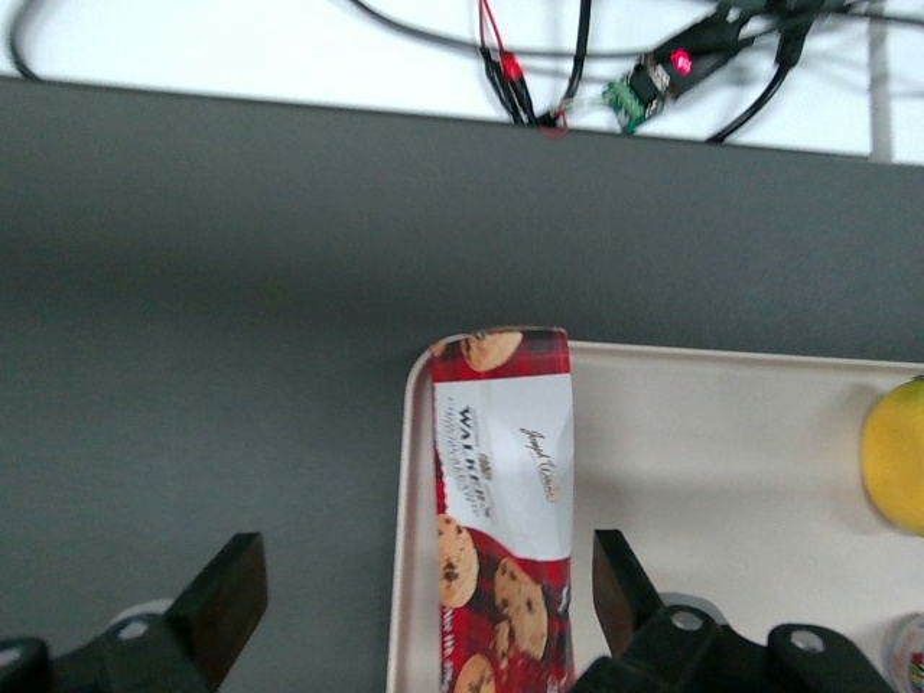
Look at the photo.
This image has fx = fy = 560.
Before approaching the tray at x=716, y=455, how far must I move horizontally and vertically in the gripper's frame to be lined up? 15.8 cm right and 3.3 cm down.
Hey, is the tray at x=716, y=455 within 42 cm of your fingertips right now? Yes.
